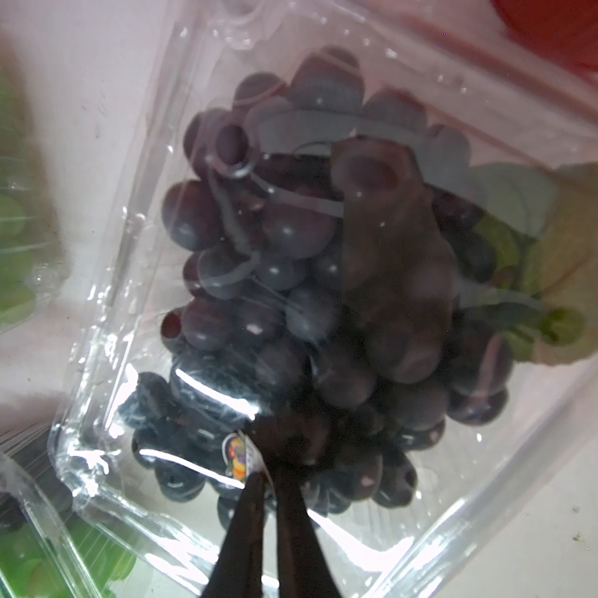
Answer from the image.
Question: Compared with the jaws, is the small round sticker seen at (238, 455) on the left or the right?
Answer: Confirmed: left.

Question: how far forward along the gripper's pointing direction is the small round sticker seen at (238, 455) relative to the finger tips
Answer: 5 millimetres.

